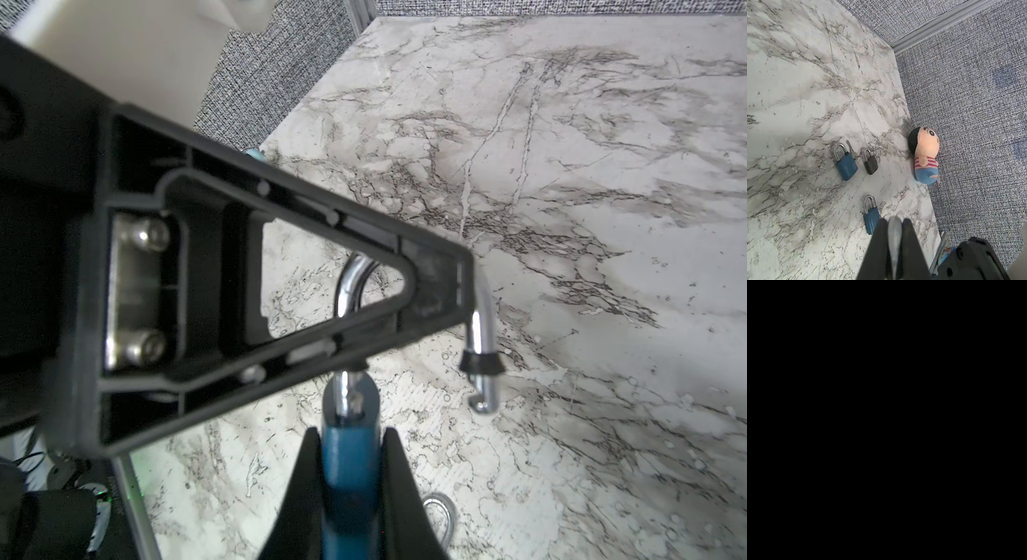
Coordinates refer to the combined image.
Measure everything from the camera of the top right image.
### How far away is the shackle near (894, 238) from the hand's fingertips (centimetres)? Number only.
1.7

